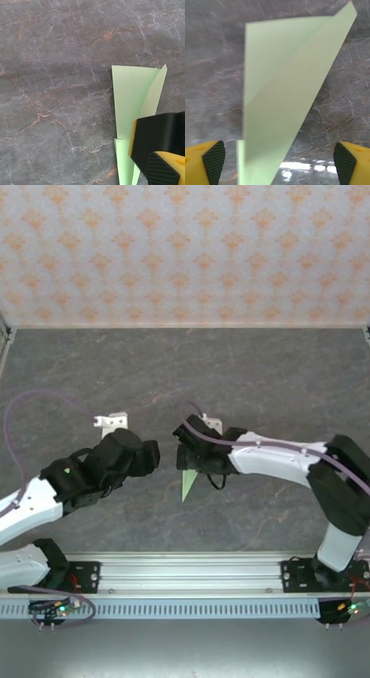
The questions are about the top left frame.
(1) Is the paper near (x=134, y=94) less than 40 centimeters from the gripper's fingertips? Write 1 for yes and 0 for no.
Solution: 1
